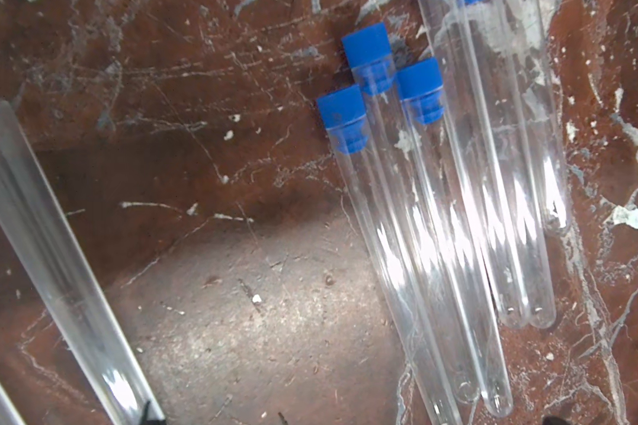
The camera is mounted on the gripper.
Q1. Say the depth of the blue stopper seen at 421,79.
A) 7.0cm
B) 10.0cm
C) 14.2cm
D) 20.1cm
A1. C

Q2. Let's figure out how wide the blue stopper seen at 421,79 is. (Unit: cm)
A2. 1.5cm.

Q3. how far is the blue stopper seen at 421,79 from the blue cap seen at 342,106 in real life
A) 3.1cm
B) 1.7cm
A3. A

